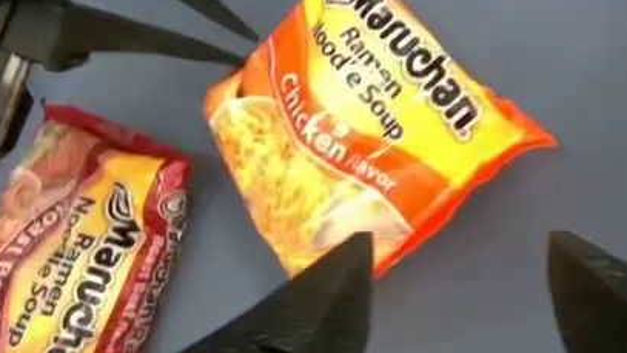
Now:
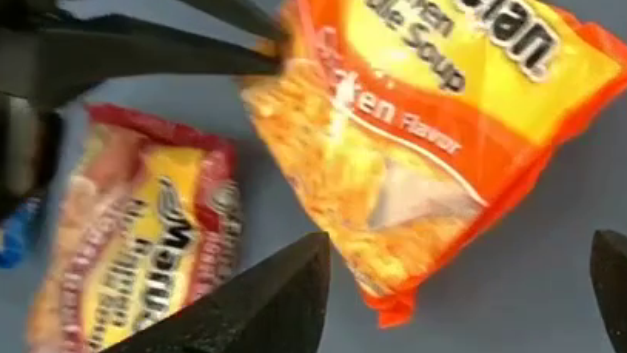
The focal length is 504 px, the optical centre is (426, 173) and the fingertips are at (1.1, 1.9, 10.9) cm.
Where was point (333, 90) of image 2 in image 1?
[293, 129]
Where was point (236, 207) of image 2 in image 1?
[183, 216]
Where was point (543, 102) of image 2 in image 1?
[463, 155]
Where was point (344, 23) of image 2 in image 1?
[307, 74]
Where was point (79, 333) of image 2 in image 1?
[1, 320]
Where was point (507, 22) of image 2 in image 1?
[443, 92]
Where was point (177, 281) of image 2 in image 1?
[115, 278]
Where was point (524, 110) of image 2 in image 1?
[449, 160]
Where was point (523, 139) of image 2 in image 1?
[445, 182]
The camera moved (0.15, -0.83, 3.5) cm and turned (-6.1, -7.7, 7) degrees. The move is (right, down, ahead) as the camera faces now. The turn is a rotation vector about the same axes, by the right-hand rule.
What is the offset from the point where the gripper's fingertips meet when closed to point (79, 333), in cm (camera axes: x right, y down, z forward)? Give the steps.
Same point in image 1: (1, 320)
Lens distortion: small
Corrected for the turn = (1, 320) rotated by (6.1, 7.7, -7) degrees = (130, 293)
Shift in x = 130 - 79 = 51 px
Pixels from centre = 130 - 426 = -296 px
Depth = (focal length * move right - pixels from centre * move ahead) / shift = (504 * 0.15 - (-296) * 3.5) / 51 = (75.6 - (-1036)) / 51 = 1111.6 / 51 = 21.8 cm
Right of the camera ≈ -15.3 cm
Down from the camera ≈ 7.0 cm
From the fingertips = (right, down, depth) - fingertips = (-15.3, 7.0, 21.8) - (1.1, 1.9, 10.9) = (-16.4, 5.1, 10.9) cm
Between the fingers? no
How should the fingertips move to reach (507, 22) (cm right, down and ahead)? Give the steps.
Same point in image 1: (443, 92)
Lens distortion: small, but there's too little parallax to triangulate reliably
Depth ≈ 15.2 cm
Right of the camera = (x - centre x) * depth / focal length = (507 - 426) * 15.2 / 504 = 2.4 cm
Down from the camera = (y - centre y) * depth / focal length = (22 - 173) * 15.2 / 504 = -4.6 cm
From the fingertips = (right, down, depth) - fingertips = (2.4, -4.6, 15.2) - (1.1, 1.9, 10.9) = (1.3, -6.5, 4.3) cm
Between the fingers? no
